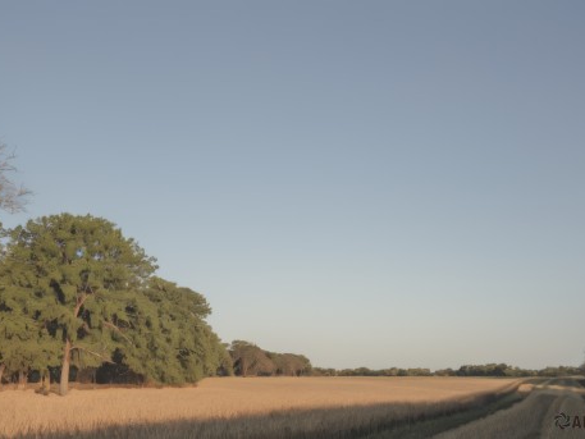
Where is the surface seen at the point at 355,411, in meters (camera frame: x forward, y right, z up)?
(24.70, 2.86, -8.76)

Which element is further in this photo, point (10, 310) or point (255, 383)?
point (255, 383)

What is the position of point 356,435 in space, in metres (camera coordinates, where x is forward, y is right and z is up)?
(21.14, 2.50, -8.45)

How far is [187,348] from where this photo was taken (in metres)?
60.4

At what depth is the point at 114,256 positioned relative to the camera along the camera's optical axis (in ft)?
154

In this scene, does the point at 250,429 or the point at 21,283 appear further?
the point at 21,283

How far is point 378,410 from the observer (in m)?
26.6

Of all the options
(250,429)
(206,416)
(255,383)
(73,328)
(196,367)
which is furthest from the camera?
(255,383)

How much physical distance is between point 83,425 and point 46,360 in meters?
28.6

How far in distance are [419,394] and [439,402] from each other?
962cm

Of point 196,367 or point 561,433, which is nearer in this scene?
point 561,433

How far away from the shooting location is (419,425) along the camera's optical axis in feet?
84.5

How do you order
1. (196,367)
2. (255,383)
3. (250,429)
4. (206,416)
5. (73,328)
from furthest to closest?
(255,383) → (196,367) → (73,328) → (206,416) → (250,429)

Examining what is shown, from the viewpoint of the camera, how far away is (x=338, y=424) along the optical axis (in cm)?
2099

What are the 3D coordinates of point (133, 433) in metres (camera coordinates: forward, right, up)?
(15.39, -4.54, -6.11)

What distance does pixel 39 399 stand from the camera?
29818 millimetres

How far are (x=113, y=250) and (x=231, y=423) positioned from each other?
3066cm

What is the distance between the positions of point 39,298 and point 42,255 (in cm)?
352

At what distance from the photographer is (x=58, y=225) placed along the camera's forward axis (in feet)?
147

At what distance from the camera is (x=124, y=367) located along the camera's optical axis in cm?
5983

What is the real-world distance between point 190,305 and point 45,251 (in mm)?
27641

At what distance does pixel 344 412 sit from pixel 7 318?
3000 cm

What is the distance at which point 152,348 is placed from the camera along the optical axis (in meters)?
52.8
